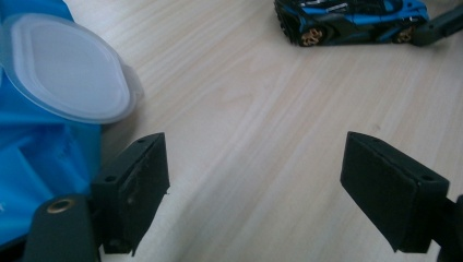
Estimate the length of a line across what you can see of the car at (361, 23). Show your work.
Actual span: about 12.2 cm
Endpoints: (281, 23), (424, 23)
Apparent span = 424 - 281 = 143 px
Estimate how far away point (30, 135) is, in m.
0.101
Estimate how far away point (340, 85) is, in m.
0.190
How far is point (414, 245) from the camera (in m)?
0.067
